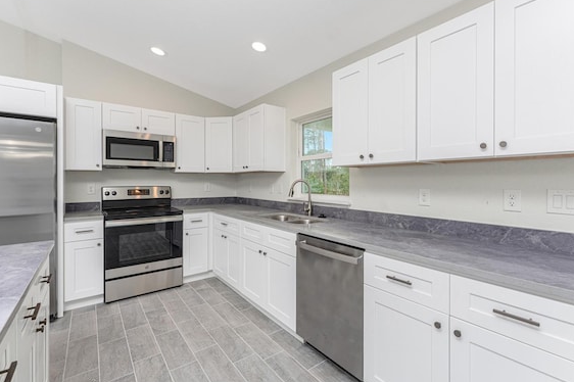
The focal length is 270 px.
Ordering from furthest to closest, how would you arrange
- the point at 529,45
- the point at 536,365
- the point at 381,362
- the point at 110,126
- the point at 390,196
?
the point at 110,126
the point at 390,196
the point at 381,362
the point at 529,45
the point at 536,365

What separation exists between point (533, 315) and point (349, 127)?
1.50 m

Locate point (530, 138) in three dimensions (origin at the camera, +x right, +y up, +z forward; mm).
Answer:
(1124, 243, 1215)

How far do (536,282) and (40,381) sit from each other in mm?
2172

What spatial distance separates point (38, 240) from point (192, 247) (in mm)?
1386

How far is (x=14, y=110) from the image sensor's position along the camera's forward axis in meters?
2.31

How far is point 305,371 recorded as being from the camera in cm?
179

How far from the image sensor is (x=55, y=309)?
8.17 ft

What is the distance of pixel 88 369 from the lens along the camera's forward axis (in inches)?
71.8

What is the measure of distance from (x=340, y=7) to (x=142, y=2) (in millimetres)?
1711

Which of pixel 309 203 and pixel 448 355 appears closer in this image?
pixel 448 355

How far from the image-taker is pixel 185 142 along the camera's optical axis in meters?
3.58

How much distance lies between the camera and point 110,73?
11.0ft

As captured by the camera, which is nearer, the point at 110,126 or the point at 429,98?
the point at 429,98

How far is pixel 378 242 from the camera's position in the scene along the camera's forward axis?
1.56 m

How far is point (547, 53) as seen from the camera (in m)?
1.15

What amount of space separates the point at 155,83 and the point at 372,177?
315cm

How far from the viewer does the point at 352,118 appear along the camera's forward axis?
6.65 feet

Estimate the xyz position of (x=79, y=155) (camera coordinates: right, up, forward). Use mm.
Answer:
(-2198, 377, 2897)

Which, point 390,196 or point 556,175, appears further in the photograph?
point 390,196

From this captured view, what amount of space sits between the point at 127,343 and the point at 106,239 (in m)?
1.10

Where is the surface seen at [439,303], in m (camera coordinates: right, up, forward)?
(0.70, -0.51, 1.22)

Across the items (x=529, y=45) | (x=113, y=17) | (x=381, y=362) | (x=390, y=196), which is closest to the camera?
(x=529, y=45)
